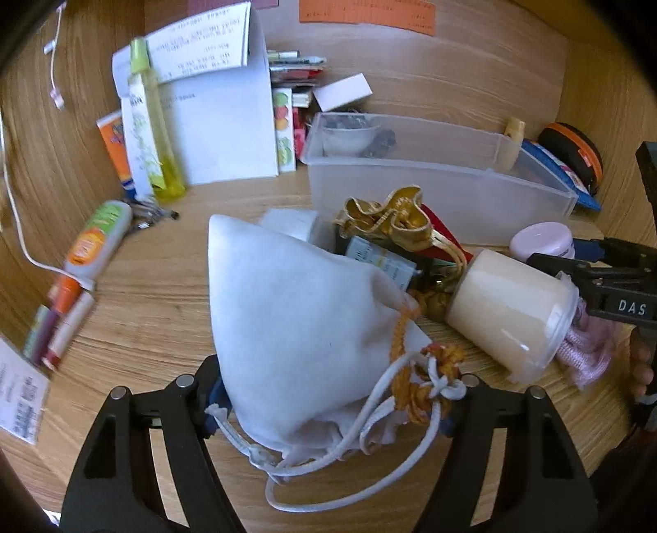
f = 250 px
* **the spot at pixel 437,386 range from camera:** 3 in.
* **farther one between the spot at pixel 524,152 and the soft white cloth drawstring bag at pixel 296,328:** The spot at pixel 524,152.
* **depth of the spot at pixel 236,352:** 3 in.
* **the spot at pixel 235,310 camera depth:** 3 in.
